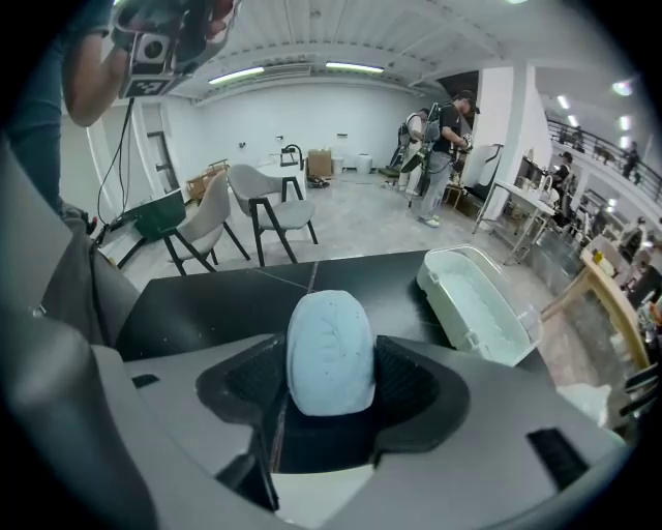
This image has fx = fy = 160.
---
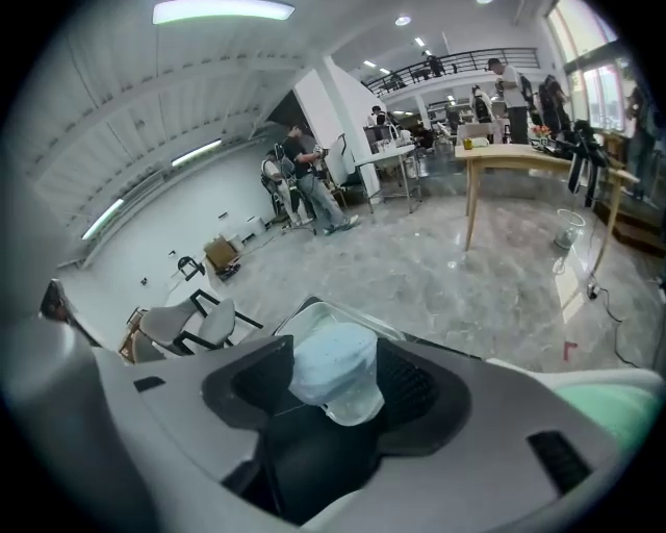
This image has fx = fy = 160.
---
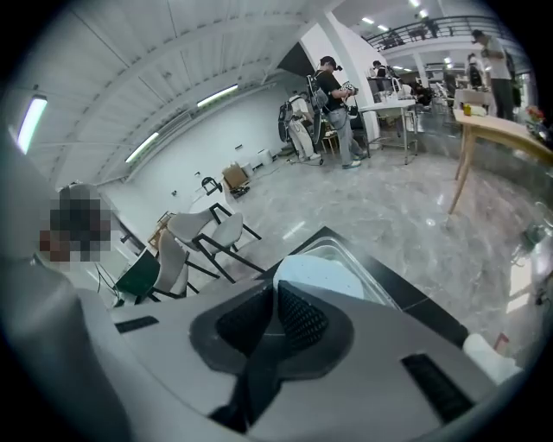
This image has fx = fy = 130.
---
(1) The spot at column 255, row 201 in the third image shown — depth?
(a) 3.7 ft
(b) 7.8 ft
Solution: (b)
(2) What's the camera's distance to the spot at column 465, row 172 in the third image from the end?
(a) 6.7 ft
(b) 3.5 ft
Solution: (a)
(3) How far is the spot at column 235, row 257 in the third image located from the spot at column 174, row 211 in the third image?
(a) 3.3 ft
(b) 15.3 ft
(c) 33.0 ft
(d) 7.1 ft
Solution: (b)
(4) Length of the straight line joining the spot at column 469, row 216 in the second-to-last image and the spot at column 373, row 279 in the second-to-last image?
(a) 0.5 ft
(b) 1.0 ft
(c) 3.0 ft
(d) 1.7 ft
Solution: (c)
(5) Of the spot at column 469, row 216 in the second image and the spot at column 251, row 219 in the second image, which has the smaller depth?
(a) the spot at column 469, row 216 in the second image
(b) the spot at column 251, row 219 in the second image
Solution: (a)
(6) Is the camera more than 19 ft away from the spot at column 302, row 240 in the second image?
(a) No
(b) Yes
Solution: (a)
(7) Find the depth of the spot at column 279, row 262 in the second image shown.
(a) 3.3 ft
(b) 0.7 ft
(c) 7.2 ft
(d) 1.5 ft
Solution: (c)
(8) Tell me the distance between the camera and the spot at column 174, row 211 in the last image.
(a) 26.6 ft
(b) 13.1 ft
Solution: (b)
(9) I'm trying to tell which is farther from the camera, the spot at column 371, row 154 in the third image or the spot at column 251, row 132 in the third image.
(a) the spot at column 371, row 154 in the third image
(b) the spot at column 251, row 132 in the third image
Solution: (b)
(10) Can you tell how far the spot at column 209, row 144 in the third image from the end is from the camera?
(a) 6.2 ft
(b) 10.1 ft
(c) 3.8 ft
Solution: (b)
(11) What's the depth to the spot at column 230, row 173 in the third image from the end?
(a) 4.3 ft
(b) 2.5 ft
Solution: (b)
